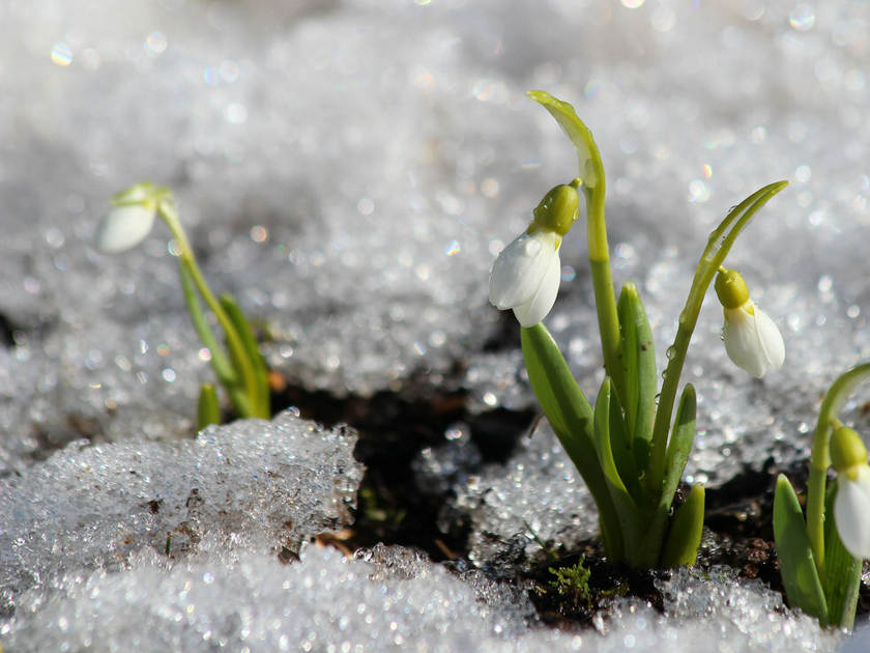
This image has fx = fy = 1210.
Guess the length of the snowdrop flower near x=534, y=259. Reply in plain English.
Along its longest axis, the snowdrop flower near x=534, y=259 measures 2.7 cm.
Guess the length of the clump of green leaves near x=630, y=388. Reply in plain English.
Along its longest axis, the clump of green leaves near x=630, y=388 measures 9.6 cm.
Guess the length of the green leaf blade near x=571, y=422. Reply in plain English.
Along its longest axis, the green leaf blade near x=571, y=422 measures 5.0 cm.
How far off is the snowdrop flower near x=534, y=259 from whoever took this picture? Reply in plain English.
From the lens, the snowdrop flower near x=534, y=259 is about 21.6 cm away.
Is the breadth of the green leaf blade near x=571, y=422 smaller than 2 cm?
Yes.
Quick one: depth of the clump of green leaves near x=630, y=388? Reply in plain English.
From the viewpoint of this photo, the clump of green leaves near x=630, y=388 is 24.9 cm away.
how wide is the clump of green leaves near x=630, y=388, more than 8 cm?
No.
